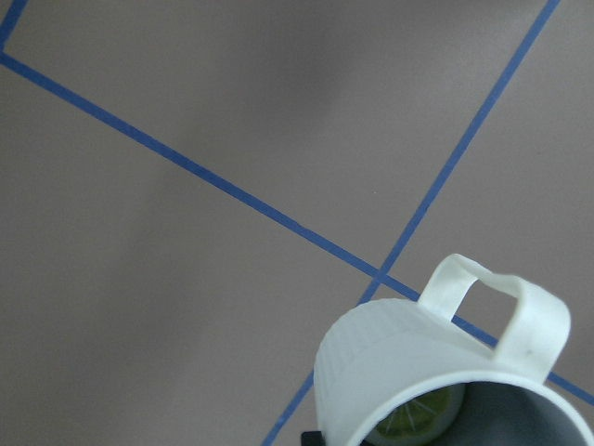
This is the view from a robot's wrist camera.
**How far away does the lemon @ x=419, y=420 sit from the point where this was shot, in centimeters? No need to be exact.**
22 centimeters

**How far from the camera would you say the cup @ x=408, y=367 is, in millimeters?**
150 millimeters

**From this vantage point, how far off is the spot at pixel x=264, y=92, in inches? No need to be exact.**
15 inches

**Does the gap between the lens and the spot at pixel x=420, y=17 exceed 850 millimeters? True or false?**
false

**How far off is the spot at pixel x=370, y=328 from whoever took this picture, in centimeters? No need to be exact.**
19 centimeters

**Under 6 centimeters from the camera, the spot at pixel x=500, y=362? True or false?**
false

